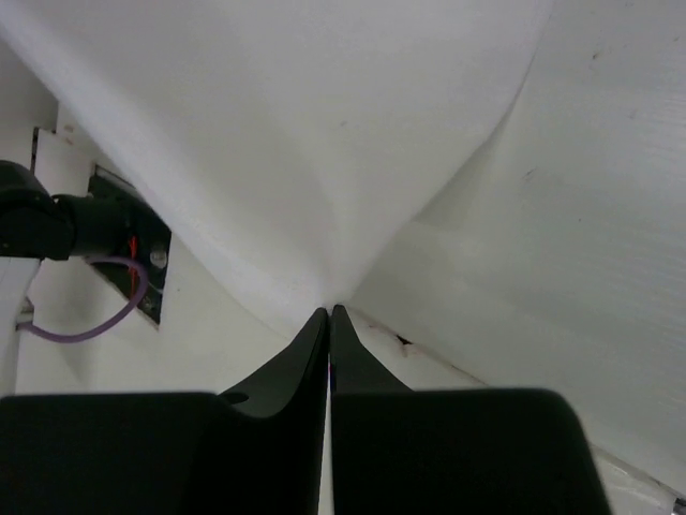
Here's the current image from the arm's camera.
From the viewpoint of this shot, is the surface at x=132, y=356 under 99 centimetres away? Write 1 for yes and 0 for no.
1

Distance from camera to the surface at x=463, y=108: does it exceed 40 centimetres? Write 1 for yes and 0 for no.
0

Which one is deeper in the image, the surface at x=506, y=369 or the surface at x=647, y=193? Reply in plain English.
The surface at x=506, y=369 is farther.

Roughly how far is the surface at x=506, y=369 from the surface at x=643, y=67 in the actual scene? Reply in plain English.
It comes to 15.8 centimetres.

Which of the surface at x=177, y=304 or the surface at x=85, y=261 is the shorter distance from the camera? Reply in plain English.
Should be the surface at x=177, y=304.

